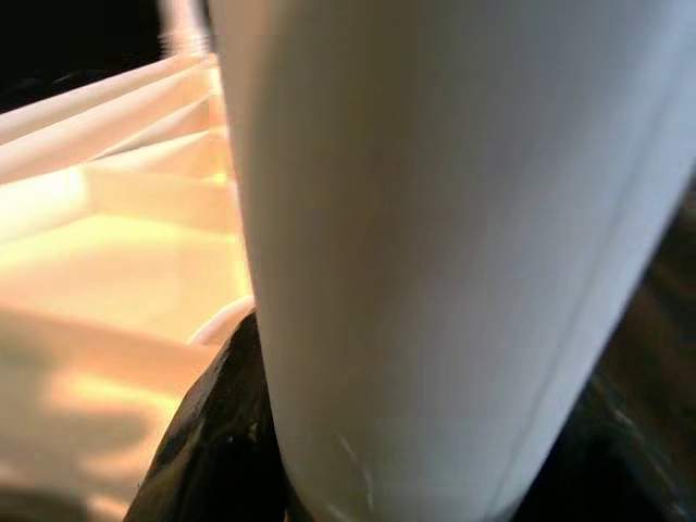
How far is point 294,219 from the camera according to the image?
0.06 metres

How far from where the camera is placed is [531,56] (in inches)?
1.64

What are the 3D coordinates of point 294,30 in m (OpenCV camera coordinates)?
(-0.006, -0.024, 0.046)

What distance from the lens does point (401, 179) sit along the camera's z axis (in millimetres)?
47

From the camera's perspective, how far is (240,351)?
0.220 ft

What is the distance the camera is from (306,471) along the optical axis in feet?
0.20

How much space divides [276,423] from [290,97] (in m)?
0.04

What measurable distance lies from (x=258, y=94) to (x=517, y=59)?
2.9cm

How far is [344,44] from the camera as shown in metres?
0.04

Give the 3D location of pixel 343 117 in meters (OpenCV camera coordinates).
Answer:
(0.000, -0.015, 0.047)

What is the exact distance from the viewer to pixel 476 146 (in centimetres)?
4.5

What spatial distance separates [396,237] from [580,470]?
38mm

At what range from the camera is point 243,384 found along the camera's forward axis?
63mm

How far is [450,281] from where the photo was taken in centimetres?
5.2

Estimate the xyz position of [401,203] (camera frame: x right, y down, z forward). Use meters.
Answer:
(0.006, -0.006, 0.048)
